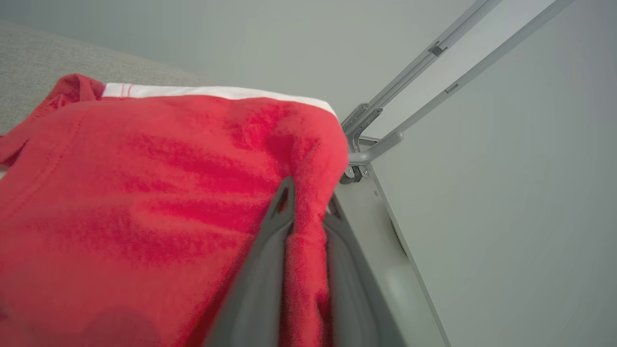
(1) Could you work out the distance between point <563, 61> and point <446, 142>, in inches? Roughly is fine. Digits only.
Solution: 10
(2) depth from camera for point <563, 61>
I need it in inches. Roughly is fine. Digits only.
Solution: 16
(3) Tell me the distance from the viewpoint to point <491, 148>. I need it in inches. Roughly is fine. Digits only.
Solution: 19
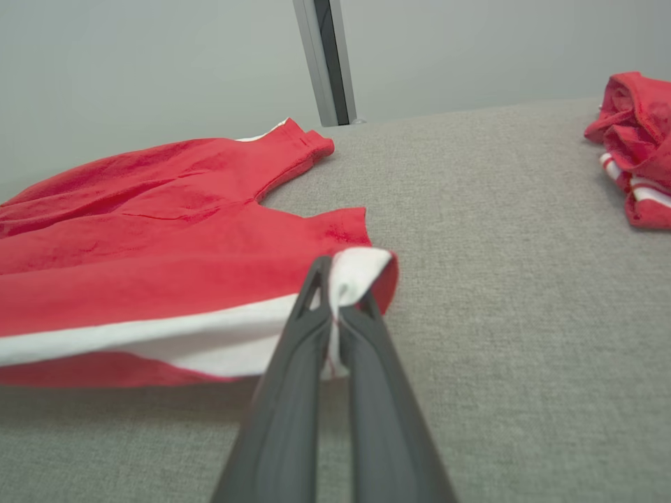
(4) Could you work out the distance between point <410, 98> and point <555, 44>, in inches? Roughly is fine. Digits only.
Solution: 11
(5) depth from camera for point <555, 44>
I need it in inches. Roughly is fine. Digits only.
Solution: 24
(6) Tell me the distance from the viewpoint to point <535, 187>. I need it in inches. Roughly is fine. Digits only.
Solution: 9
